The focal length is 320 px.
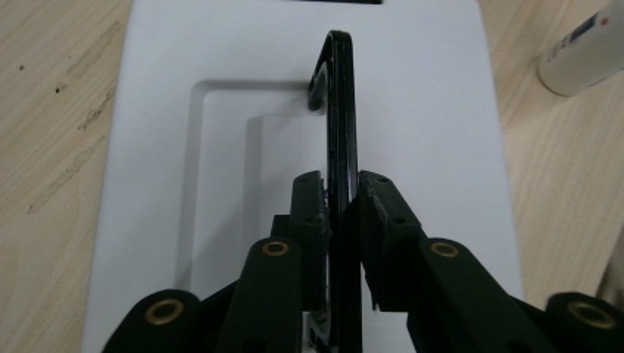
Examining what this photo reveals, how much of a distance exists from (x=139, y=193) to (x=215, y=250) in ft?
0.129

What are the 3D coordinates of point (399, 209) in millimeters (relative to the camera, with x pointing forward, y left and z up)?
(79, -22, -8)

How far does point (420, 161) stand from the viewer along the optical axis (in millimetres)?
142

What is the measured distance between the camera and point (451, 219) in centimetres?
13.8

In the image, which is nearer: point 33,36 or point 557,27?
point 33,36

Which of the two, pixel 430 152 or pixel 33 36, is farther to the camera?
pixel 33 36

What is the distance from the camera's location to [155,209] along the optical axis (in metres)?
0.129

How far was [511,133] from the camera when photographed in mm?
176

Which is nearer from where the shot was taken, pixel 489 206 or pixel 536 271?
pixel 489 206

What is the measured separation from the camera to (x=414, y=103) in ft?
0.482

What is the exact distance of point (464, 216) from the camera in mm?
138

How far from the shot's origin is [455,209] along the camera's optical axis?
13.9 centimetres

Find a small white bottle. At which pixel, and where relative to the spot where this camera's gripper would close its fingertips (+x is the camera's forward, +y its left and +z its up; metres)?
(585, 52), offset (0.043, -0.125, 0.068)

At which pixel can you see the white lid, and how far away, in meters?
(442, 111), 0.147 meters

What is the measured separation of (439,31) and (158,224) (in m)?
0.156

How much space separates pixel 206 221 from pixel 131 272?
34mm

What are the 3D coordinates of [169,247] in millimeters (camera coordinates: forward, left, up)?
(127, 56, -29)

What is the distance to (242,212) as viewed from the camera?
0.441ft

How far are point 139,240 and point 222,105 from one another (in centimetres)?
6.7
